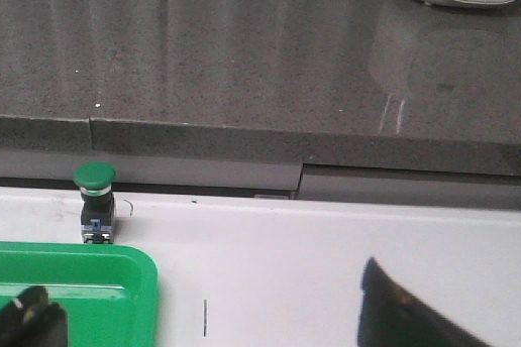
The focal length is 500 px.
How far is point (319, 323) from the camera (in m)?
0.428
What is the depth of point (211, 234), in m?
0.510
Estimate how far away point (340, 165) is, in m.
0.541
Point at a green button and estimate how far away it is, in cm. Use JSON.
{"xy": [93, 176], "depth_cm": 45.6}
